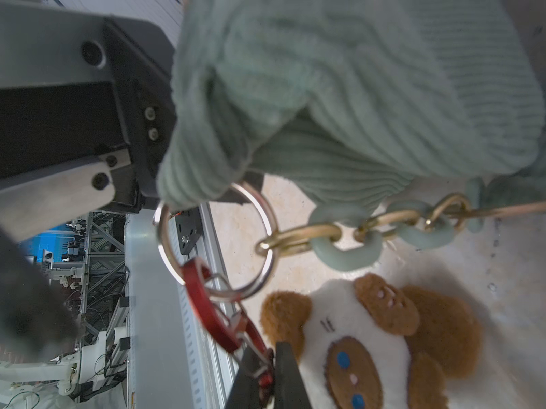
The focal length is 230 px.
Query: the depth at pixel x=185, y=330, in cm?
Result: I'd say 34.8 cm.
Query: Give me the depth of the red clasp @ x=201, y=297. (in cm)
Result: 6.3 cm from the camera.
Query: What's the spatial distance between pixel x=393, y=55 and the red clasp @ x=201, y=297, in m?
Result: The distance is about 0.073 m.
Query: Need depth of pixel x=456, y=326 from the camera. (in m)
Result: Approximately 0.099 m.
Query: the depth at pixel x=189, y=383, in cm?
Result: About 32.1 cm.
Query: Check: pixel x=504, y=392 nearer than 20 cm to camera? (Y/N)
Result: Y
